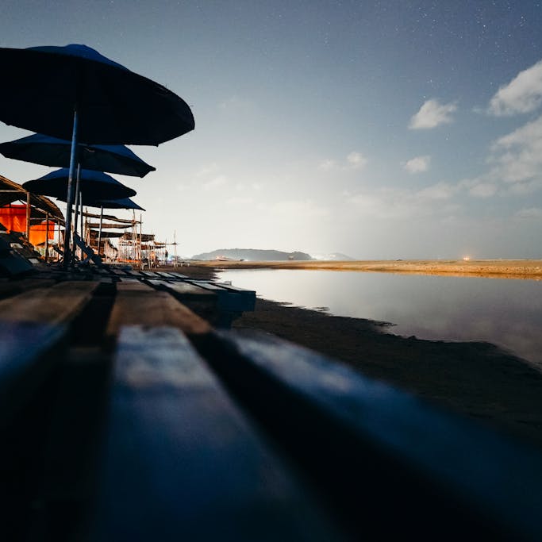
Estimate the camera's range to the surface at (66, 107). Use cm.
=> 392
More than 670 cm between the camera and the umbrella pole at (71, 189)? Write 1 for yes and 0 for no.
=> 0
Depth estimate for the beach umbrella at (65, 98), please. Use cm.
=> 382
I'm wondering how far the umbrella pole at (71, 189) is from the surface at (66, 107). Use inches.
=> 32
